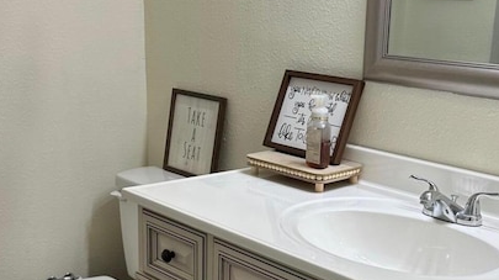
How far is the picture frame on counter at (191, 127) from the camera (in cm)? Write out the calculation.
Endpoints: (199, 92), (189, 177)
Physical size ~ 27.1 cm
Size in pixels = sqrt((199 - 189)**2 + (177 - 92)**2) = 86 px
Focal length ~ 740 px
Distance = focal length * physical size / size in pixels = 740 * 27.1 / 86 = 233.2 cm
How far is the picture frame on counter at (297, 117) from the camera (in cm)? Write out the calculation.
Endpoints: (326, 74), (300, 158)
Physical size ~ 23.3 cm
Size in pixels = sqrt((326 - 300)**2 + (158 - 74)**2) = 88 px
Distance = focal length * physical size / size in pixels = 740 * 23.3 / 88 = 195.9 cm
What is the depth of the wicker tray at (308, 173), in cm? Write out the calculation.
Endpoints: (247, 163), (358, 180)
Physical size ~ 27.7 cm
Size in pixels = sqrt((358 - 247)**2 + (180 - 163)**2) = 112 px
Distance = focal length * physical size / size in pixels = 740 * 27.7 / 112 = 183.0 cm
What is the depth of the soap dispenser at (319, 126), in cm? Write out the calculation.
Endpoints: (320, 93), (317, 168)
Physical size ~ 18.4 cm
Size in pixels = sqrt((320 - 317)**2 + (168 - 93)**2) = 75 px
Distance = focal length * physical size / size in pixels = 740 * 18.4 / 75 = 181.5 cm
